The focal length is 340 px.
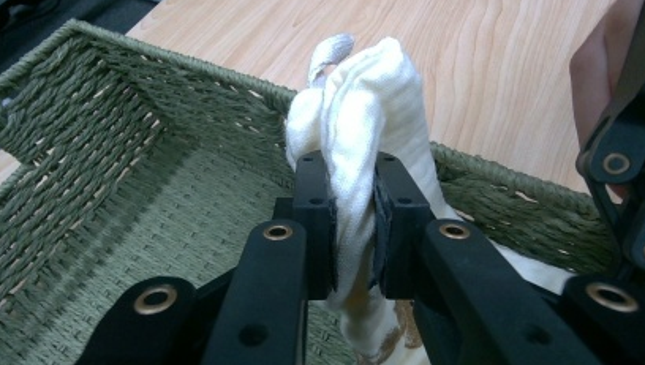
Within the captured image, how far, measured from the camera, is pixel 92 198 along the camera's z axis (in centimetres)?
26.7

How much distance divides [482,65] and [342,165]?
276 mm

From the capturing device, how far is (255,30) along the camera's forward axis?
0.371 metres

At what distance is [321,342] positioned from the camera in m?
0.207

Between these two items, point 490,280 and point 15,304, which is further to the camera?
point 15,304

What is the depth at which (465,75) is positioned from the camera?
30.9 cm

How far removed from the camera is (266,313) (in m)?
0.055

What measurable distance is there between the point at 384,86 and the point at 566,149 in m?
0.228

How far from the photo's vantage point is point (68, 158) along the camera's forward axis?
24.0 centimetres

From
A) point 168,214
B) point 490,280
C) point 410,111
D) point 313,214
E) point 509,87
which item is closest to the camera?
point 490,280

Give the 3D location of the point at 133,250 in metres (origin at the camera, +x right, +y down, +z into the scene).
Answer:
(-0.141, 0.051, 0.253)

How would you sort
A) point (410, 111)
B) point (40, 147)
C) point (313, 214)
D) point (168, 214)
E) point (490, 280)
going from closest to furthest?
1. point (490, 280)
2. point (313, 214)
3. point (410, 111)
4. point (40, 147)
5. point (168, 214)

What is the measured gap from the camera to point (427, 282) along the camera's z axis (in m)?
0.077

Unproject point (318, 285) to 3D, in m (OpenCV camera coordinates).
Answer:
(-0.001, 0.026, 0.086)

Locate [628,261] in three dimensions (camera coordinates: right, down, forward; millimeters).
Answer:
(92, 24, 103)

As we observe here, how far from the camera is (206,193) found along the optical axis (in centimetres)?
27.0

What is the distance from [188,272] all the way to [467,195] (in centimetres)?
18.9

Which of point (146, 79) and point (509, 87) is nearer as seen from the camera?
point (146, 79)

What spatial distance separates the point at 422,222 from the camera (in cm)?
8.2

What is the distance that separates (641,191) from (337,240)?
92 millimetres

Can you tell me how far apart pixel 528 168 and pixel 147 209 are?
0.297 metres

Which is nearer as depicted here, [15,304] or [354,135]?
[354,135]

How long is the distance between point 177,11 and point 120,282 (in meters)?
0.319
